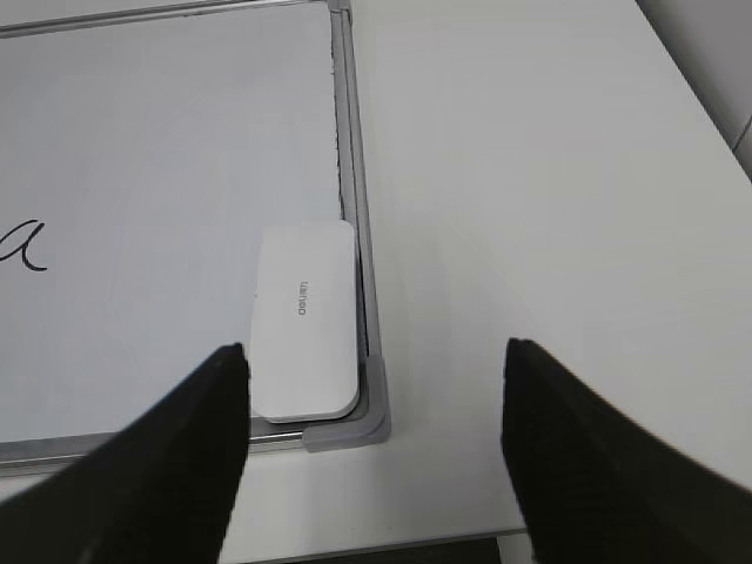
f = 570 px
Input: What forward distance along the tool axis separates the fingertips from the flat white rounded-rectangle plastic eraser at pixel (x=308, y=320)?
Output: In the gripper's forward direction, the gap from the tips to the flat white rounded-rectangle plastic eraser at pixel (x=308, y=320) measures 7.2 in.
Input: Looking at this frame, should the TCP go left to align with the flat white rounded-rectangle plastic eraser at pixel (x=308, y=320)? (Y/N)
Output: Y
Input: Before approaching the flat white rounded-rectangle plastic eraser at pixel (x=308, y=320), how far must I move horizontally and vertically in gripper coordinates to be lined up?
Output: The alignment correction needed for the flat white rounded-rectangle plastic eraser at pixel (x=308, y=320) in the gripper's own frame is 1.3 in to the left and 3.6 in down.
